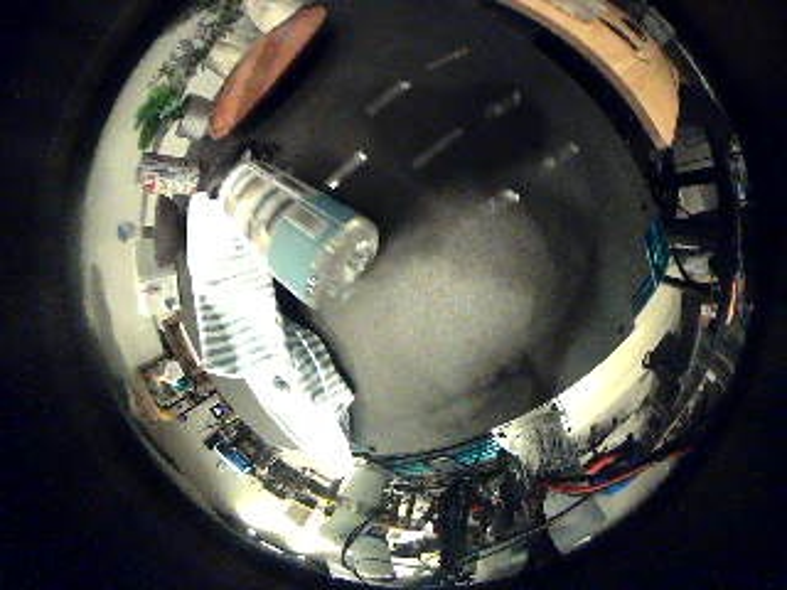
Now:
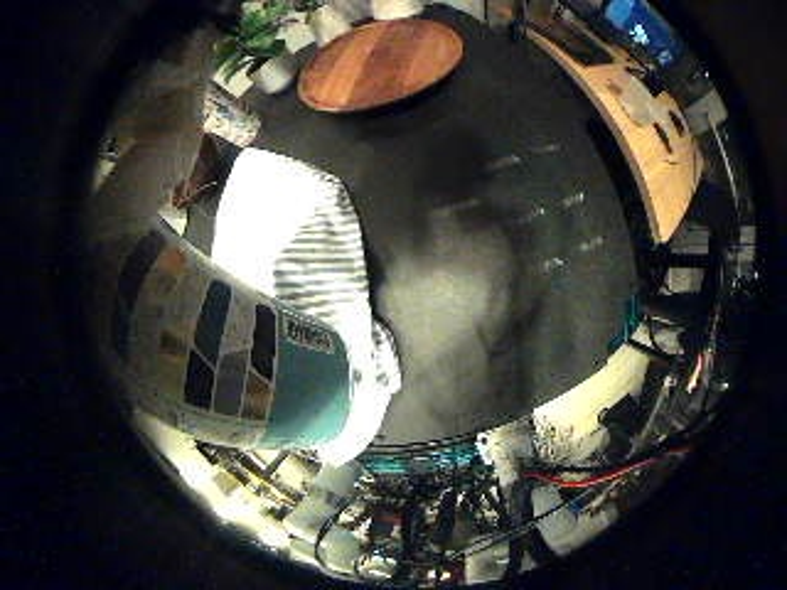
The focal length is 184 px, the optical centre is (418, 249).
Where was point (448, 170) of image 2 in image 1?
[329, 134]
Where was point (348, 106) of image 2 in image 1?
[234, 122]
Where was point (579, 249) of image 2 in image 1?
[544, 166]
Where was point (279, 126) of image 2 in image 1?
[209, 164]
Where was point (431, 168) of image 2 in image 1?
[312, 140]
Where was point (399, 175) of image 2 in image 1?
[287, 163]
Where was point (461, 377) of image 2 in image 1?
[417, 381]
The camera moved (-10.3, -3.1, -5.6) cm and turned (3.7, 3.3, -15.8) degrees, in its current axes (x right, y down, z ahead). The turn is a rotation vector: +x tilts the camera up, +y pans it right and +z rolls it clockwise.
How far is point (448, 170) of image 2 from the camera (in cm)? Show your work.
Match in image 1: (329, 134)
Lens distortion: too large to triangulate
Estimated depth ~ 21.6 cm
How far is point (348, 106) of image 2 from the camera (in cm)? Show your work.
Match in image 1: (234, 122)
Lens distortion: too large to triangulate
Estimated depth ~ 18.9 cm
